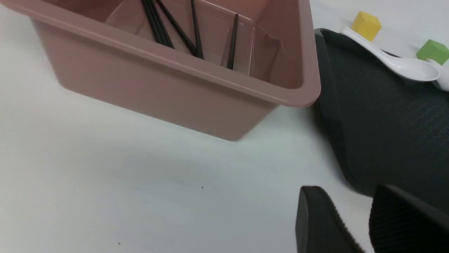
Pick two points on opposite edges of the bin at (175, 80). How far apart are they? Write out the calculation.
True size ≈ 20.7 cm
Edges: (53, 70), (317, 70)
Size in the image = 317 - 53 = 264 px
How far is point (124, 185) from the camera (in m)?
0.233
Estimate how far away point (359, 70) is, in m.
0.454
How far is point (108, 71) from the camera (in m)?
0.232
